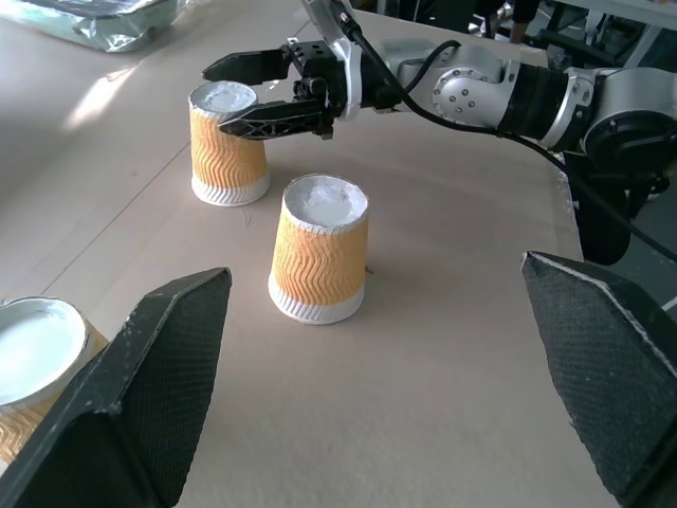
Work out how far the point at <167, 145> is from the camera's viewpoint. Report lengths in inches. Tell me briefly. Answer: Its depth is about 16 inches.
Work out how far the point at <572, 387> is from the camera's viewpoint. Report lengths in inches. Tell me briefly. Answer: Its depth is about 3 inches.
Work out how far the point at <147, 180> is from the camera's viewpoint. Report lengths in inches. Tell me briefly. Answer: Its depth is about 15 inches.
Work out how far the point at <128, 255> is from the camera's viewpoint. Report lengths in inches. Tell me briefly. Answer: Its depth is about 12 inches.
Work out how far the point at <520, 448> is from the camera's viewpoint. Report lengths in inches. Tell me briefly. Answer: Its depth is about 10 inches.
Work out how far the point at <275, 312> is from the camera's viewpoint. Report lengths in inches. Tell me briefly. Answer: Its depth is about 12 inches.
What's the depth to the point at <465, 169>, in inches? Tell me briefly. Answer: Roughly 17 inches.
